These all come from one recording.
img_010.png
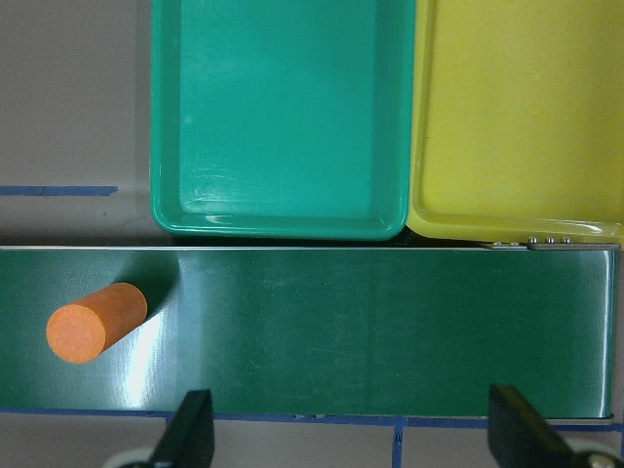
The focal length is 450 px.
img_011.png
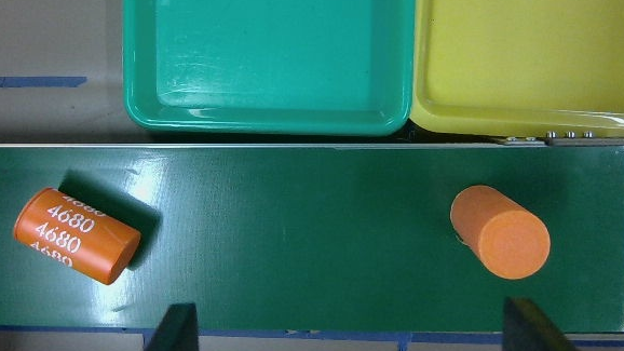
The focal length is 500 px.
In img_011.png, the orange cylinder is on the left.
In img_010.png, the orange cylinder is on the left.
